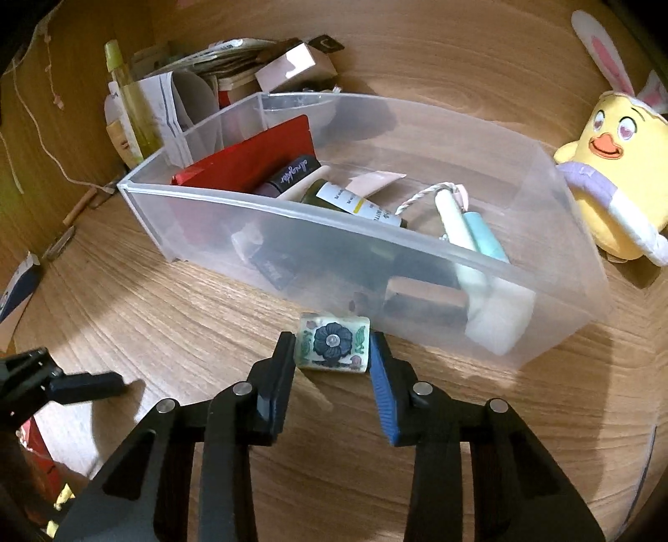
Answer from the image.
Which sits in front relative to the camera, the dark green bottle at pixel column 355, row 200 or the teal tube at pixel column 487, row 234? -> The dark green bottle.
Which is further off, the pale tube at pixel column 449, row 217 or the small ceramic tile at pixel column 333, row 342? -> The pale tube.
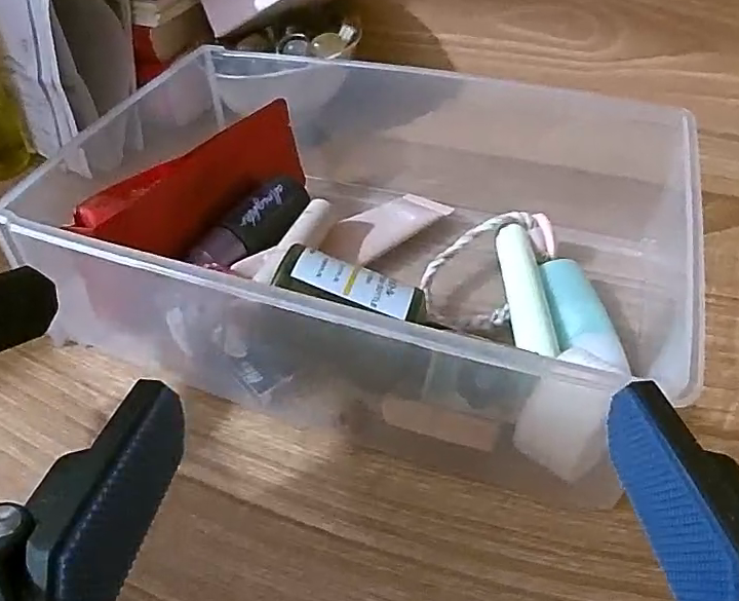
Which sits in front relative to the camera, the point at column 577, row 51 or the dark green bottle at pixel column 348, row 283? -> The dark green bottle at pixel column 348, row 283.
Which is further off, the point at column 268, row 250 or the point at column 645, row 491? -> The point at column 268, row 250.
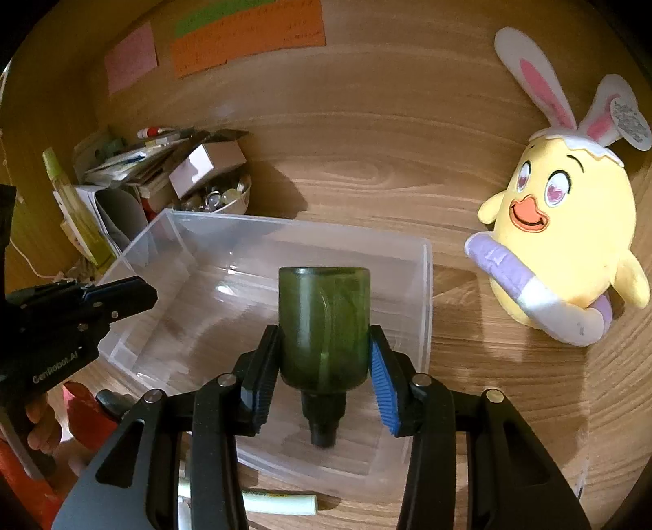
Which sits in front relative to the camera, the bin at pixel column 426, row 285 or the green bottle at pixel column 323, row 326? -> The green bottle.
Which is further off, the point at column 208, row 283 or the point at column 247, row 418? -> The point at column 208, row 283.
